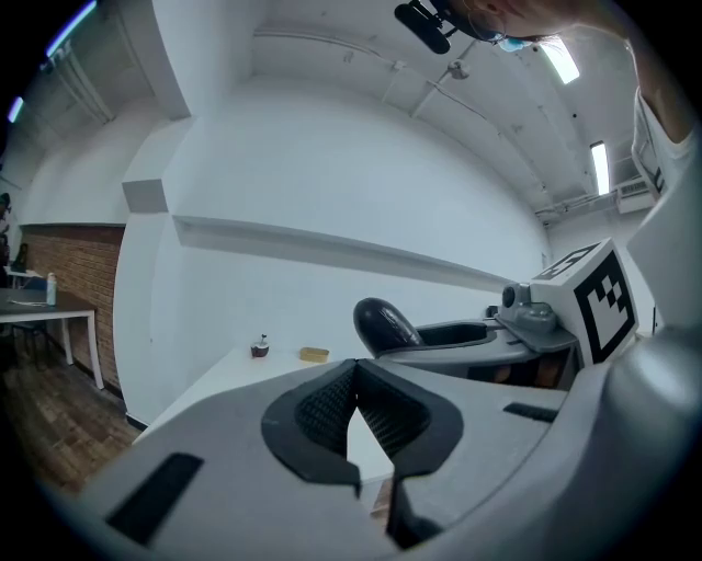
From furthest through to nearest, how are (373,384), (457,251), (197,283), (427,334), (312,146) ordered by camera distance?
(457,251)
(312,146)
(197,283)
(427,334)
(373,384)

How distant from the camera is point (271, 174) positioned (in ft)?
2.881

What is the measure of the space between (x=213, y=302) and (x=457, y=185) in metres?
2.261

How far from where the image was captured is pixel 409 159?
3.963 feet

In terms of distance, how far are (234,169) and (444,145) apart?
2030 millimetres

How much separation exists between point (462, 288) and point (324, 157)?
5.331 feet

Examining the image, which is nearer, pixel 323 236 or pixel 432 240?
pixel 323 236

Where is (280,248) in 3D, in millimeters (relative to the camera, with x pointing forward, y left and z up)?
(1005, 461, 192)

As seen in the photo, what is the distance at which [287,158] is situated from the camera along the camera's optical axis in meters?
0.916

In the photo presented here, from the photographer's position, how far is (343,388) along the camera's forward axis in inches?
3.22

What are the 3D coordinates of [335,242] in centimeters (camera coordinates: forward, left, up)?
(106.8, 11.2, 23.2)

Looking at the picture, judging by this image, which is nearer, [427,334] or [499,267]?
[427,334]

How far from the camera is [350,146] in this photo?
1.056 m

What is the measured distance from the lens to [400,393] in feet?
0.201

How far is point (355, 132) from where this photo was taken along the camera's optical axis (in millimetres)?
1087

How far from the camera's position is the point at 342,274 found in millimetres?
1107

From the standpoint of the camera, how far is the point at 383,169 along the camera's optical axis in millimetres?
1114

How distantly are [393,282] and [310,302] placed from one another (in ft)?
1.998

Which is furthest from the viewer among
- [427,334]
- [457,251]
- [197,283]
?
[457,251]

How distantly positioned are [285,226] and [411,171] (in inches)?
43.32

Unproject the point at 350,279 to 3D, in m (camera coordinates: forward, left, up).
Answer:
(1.119, 0.012, -0.013)

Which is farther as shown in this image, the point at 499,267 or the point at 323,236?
the point at 499,267

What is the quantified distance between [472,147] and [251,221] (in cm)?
259.7
